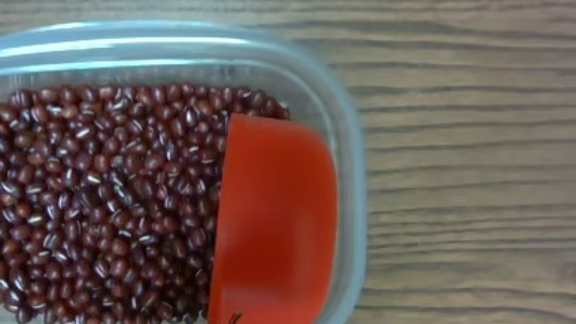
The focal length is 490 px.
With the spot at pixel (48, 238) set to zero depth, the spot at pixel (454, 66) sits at 75 millimetres.
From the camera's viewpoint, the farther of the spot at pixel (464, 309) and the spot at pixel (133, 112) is the spot at pixel (464, 309).
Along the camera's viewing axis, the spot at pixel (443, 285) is 250 millimetres out.
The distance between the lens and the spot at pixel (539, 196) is 257 millimetres.
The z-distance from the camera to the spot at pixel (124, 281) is 174 millimetres.
